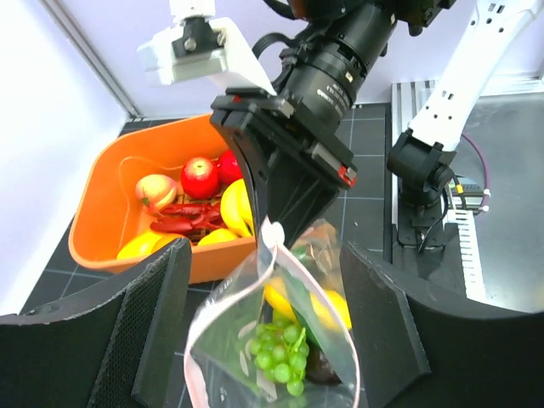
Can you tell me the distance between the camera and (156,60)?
17.3 centimetres

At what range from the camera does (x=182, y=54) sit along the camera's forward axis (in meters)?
0.17

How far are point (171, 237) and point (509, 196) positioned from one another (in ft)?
1.87

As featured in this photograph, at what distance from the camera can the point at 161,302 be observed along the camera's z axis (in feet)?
0.35

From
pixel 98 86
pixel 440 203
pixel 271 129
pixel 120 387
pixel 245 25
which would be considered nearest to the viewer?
pixel 120 387

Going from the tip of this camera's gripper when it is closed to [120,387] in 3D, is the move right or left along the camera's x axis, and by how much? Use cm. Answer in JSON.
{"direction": "left", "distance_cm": 3.2}

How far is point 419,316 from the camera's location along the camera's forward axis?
0.07 meters

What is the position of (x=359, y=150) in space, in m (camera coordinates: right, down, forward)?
(0.177, -0.113, 0.684)

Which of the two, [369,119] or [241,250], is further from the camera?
[369,119]

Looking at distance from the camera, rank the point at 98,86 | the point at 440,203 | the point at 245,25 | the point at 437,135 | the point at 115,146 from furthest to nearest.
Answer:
the point at 98,86
the point at 245,25
the point at 115,146
the point at 440,203
the point at 437,135

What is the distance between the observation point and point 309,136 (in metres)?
0.22

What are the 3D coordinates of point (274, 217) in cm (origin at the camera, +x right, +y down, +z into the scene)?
(0.1, 0.8, 23.7)

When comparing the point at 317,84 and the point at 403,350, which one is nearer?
the point at 403,350

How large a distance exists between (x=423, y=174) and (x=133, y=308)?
461mm

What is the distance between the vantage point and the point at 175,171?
697mm

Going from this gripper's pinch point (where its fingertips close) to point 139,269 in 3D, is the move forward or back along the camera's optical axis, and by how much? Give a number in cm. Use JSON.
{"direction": "back", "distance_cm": 3.8}

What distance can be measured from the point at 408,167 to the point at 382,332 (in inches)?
16.91

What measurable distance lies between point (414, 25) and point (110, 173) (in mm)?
566

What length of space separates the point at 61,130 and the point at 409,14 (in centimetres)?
80.7

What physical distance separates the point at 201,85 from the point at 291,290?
0.74m

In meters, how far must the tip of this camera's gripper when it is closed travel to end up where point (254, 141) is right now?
0.08

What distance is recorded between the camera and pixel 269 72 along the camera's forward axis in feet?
2.57

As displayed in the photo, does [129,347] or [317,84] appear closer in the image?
[129,347]

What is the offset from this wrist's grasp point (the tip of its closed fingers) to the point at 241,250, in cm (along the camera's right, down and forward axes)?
(-3.9, 4.3, 30.9)

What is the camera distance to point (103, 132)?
2.932 ft

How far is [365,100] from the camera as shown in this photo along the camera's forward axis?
77.4 centimetres

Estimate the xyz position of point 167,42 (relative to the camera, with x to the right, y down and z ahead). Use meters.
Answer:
(-0.053, -0.083, 0.167)
